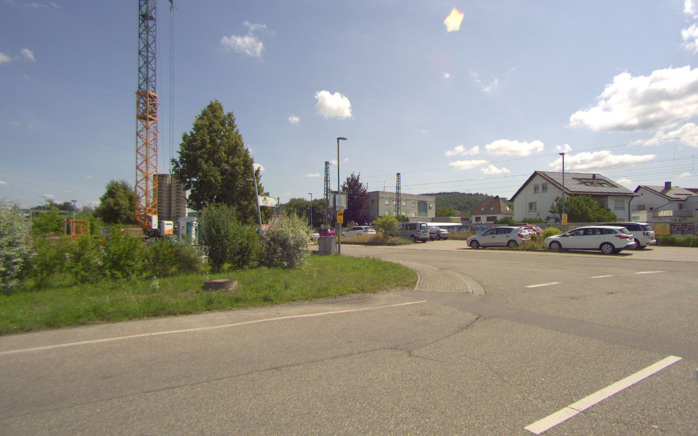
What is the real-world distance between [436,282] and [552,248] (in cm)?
1459

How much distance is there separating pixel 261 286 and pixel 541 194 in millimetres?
58336

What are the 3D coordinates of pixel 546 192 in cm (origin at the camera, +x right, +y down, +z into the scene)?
(3037, -369, 5624)

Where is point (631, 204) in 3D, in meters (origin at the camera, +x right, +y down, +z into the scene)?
(50.92, -2.36, 65.53)

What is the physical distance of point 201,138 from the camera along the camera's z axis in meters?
28.3

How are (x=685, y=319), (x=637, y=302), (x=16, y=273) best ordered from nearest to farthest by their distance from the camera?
(x=685, y=319), (x=637, y=302), (x=16, y=273)

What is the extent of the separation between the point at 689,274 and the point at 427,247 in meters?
15.3

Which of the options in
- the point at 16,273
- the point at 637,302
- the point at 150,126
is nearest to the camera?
the point at 637,302

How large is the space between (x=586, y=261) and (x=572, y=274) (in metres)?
5.55

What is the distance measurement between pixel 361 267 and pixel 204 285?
6.10 m

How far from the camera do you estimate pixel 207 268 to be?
44.8ft

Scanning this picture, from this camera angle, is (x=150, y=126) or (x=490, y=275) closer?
(x=490, y=275)

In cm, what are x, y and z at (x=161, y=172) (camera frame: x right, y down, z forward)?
(-1980, -462, 3952)

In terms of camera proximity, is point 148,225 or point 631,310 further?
point 148,225

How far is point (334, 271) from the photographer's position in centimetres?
1247

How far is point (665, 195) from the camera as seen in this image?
196 feet

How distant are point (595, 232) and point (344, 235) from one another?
22.2m

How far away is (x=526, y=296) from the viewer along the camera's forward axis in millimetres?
8439

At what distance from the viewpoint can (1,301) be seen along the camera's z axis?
7.63 meters

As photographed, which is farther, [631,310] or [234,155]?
[234,155]

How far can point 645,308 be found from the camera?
6.92 meters

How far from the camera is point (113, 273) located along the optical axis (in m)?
11.1

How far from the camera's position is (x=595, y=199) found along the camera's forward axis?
5532 centimetres
